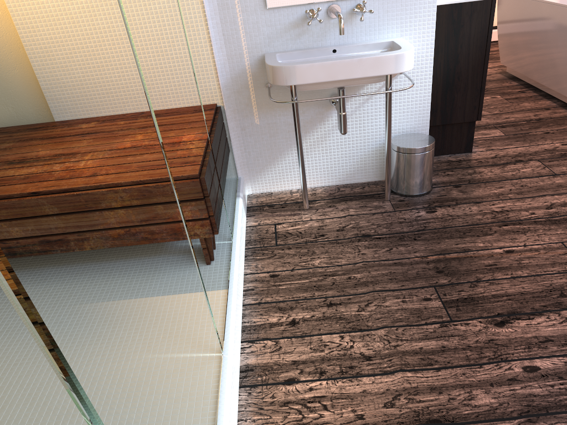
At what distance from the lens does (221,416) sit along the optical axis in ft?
4.44

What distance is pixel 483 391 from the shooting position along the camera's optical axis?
149cm

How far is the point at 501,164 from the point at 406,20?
1.02 metres

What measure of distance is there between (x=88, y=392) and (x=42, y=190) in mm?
249

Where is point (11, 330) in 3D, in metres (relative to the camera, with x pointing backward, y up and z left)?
(-0.46, -0.09, 0.25)

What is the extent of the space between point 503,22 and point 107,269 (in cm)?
442

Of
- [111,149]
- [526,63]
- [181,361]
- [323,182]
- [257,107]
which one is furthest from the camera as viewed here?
[526,63]

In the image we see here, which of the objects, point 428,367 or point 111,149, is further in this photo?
point 428,367

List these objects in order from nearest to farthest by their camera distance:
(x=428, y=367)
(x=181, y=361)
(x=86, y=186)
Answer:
(x=86, y=186), (x=181, y=361), (x=428, y=367)

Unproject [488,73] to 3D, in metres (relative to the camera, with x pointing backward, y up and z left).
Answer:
(-4.44, 1.44, -1.86)

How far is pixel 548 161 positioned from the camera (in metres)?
2.76

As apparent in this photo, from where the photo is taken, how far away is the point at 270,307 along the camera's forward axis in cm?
191

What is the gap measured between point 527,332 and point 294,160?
1.46m

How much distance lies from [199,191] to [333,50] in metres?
1.22

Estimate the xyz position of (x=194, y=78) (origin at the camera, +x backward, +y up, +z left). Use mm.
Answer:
(-1663, 520, 303)

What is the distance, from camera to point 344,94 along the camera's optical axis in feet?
7.21

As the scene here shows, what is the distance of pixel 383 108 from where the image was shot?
8.30ft

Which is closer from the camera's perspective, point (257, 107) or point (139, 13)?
point (139, 13)

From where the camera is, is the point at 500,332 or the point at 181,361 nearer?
the point at 181,361

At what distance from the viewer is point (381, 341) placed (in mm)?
1699

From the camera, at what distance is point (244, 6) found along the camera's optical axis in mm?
2246

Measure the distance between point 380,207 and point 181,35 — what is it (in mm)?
1345

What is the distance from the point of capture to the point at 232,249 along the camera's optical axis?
2062 millimetres
